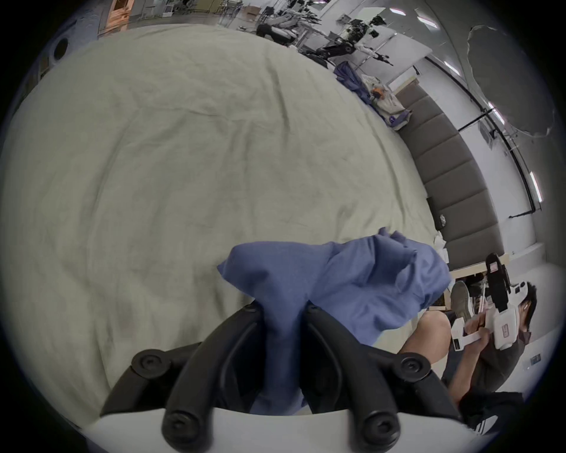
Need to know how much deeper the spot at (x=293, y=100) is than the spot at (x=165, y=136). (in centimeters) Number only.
13.4
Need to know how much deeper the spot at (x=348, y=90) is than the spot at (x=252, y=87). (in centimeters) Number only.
36.3
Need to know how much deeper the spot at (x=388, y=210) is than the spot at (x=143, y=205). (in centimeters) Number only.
19.8
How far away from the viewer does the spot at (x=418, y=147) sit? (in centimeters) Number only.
66.6
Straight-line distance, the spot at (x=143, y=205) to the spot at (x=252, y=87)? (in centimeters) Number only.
25.2
